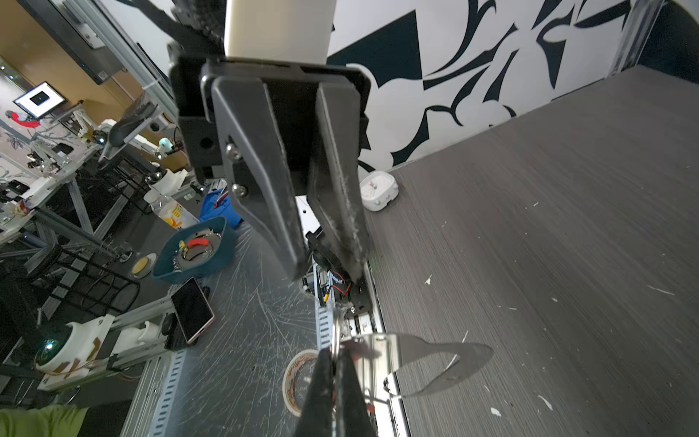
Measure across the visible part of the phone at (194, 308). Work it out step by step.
Physical size: about 8.4 cm
Edges: (177, 316), (208, 303)
Size in pixels = sqrt((208 - 177)^2 + (316 - 303)^2) = 34 px
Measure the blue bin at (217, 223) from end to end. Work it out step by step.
Physical size: about 25.5 cm
Edges: (153, 268), (235, 237)
Size in pixels = sqrt((235 - 153)^2 + (268 - 237)^2) = 88 px
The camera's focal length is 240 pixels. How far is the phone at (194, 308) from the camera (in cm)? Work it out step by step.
Depth = focal length * physical size / size in pixels = 240 * 8.4 / 34 = 59.3 cm
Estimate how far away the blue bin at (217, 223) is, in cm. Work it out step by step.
Depth = focal length * physical size / size in pixels = 240 * 25.5 / 88 = 69.5 cm
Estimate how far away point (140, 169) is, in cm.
106.7
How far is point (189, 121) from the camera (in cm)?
11.3
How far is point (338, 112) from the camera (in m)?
0.11
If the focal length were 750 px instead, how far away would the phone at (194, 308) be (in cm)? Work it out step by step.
Depth = focal length * physical size / size in pixels = 750 * 8.4 / 34 = 185.3 cm
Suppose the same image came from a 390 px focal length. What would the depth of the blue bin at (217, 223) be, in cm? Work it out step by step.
Depth = focal length * physical size / size in pixels = 390 * 25.5 / 88 = 113.0 cm
